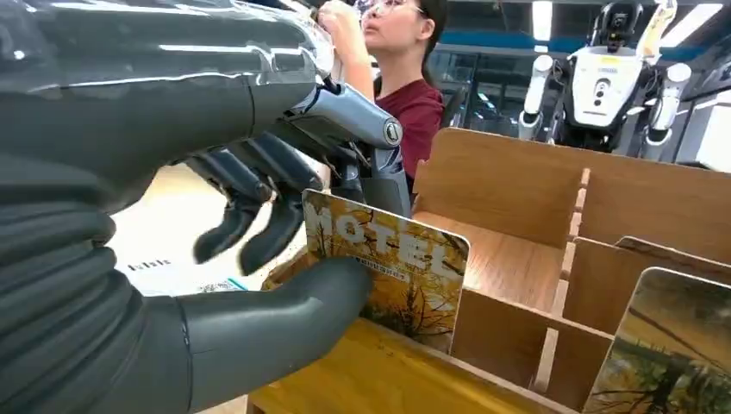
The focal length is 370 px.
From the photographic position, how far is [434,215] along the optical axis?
0.24 m

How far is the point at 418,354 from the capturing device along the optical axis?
104 millimetres

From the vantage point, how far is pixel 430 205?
236 mm

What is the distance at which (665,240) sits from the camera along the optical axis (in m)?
0.18

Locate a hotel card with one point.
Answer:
(391, 272)
